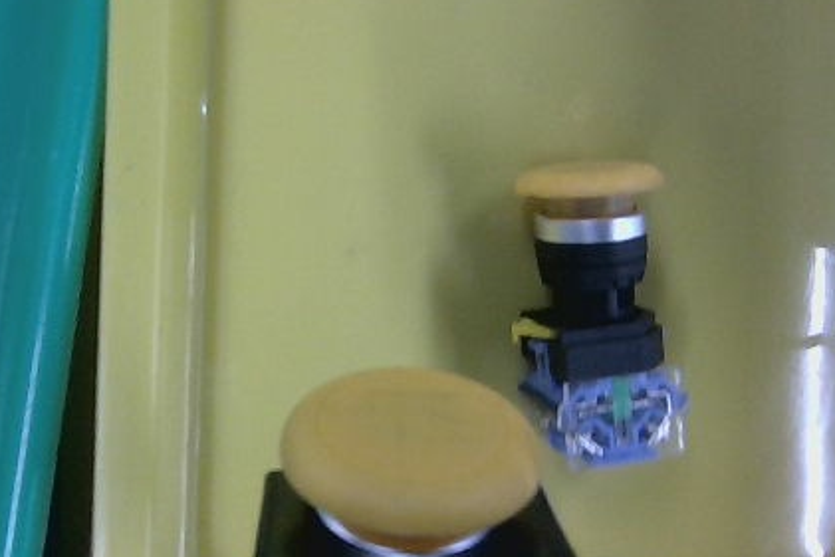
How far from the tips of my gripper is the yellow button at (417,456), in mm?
23 mm
